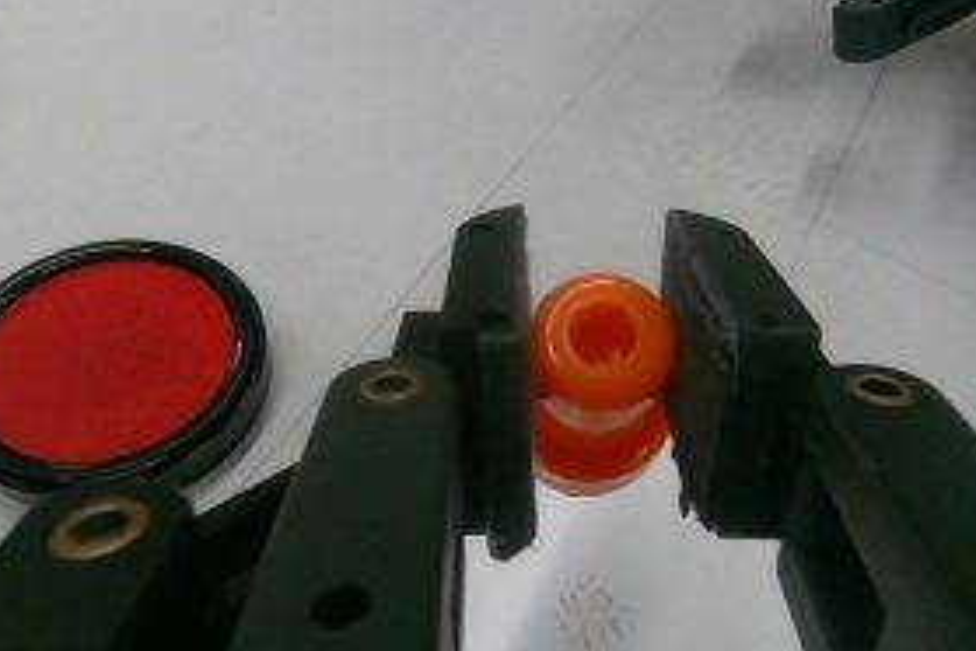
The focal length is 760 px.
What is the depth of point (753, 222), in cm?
24.5
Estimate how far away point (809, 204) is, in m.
0.254
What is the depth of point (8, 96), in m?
0.230
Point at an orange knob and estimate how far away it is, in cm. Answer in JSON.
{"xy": [599, 323], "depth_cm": 10.4}
